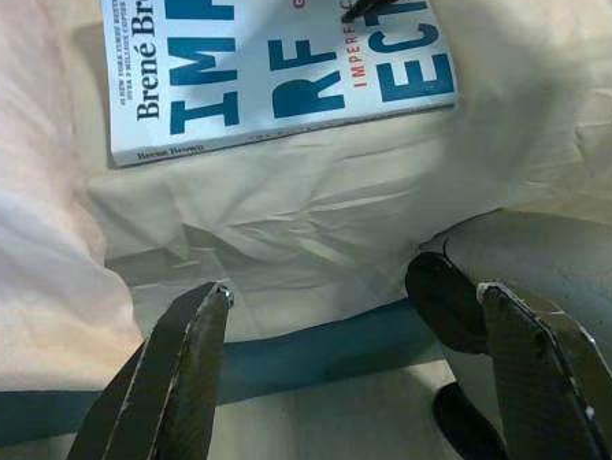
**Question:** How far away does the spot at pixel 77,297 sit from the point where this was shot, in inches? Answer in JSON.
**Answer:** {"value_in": 9.8}

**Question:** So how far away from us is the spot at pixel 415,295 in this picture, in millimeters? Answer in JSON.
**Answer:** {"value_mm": 409}

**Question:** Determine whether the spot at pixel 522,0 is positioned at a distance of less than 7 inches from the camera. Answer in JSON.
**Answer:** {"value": false}

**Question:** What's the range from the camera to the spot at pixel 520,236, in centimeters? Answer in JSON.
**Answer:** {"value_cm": 35.1}

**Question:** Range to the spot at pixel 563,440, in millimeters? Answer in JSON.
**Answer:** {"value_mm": 76}

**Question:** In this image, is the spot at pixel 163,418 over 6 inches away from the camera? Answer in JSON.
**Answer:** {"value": false}

